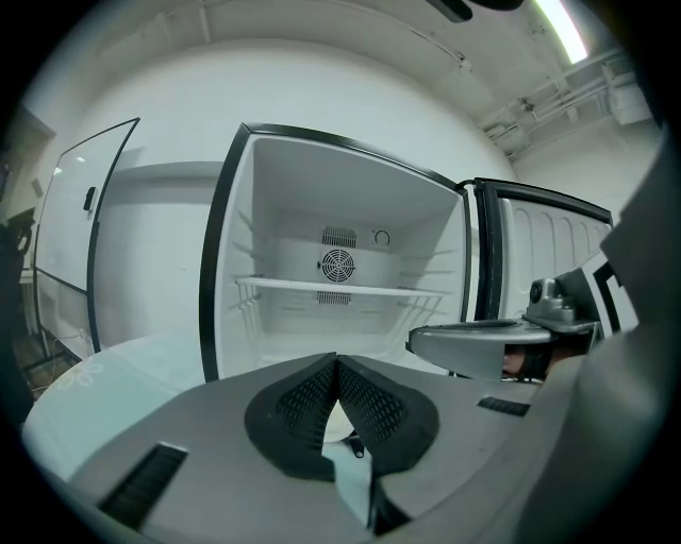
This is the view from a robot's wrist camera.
the white open fridge at pixel (287,213) depth from viewpoint (cm): 36.4
nearest pick (point (356,305), point (483,262)): point (483,262)
point (442,230) camera distance (cm): 29.0
distance camera to point (392,248) (cm): 43.0
farther object (point (266,296) | point (222,221)): point (266,296)
point (451,143) depth (from camera) (cm): 89.8
